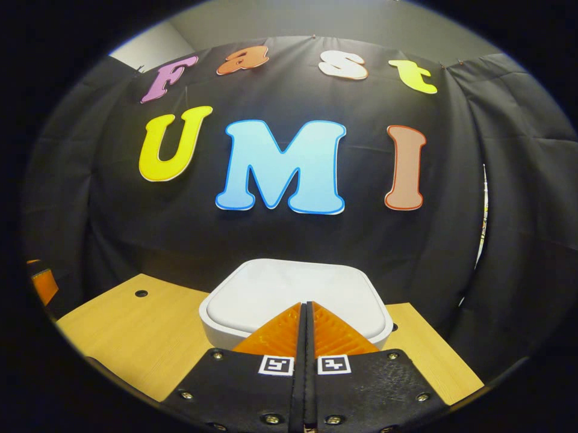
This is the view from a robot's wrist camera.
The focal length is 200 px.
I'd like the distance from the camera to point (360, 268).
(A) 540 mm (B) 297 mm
A
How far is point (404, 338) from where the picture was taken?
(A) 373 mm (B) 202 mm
A
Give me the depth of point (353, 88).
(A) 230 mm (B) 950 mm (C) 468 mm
C
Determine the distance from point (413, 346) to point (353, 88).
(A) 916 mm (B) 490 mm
A
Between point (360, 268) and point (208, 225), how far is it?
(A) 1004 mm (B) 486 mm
B
